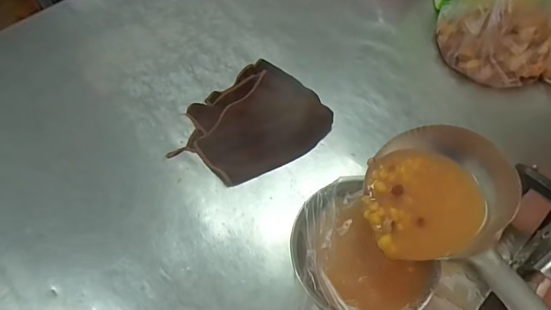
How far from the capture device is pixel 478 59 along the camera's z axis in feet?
1.870

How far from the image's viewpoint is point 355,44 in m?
0.637

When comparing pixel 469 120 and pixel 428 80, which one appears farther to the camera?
pixel 428 80

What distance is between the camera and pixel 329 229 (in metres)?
0.361

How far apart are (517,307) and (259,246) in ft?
0.873

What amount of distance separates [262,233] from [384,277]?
0.531 ft

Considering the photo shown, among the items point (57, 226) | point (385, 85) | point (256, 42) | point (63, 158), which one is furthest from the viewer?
point (256, 42)

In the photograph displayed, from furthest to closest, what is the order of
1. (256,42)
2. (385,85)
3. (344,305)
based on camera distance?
(256,42)
(385,85)
(344,305)

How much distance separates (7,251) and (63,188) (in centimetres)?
9.2

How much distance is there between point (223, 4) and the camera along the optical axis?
71.4cm

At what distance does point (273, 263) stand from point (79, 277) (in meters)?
0.217

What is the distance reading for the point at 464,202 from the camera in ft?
1.079

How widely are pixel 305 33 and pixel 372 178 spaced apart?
0.389 meters

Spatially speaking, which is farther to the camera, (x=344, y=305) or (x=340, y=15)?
(x=340, y=15)

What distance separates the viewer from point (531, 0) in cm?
54.0

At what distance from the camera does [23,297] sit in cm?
41.9

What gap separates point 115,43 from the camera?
0.660 m

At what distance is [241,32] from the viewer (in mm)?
668

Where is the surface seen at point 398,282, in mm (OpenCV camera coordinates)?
(108, 113, 337)

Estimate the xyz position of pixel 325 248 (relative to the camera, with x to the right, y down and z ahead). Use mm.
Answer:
(46, 86, 351)

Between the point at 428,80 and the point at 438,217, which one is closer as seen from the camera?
the point at 438,217

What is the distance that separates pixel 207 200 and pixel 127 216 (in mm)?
98

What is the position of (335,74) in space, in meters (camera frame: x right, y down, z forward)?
(0.095, -0.127, 0.598)
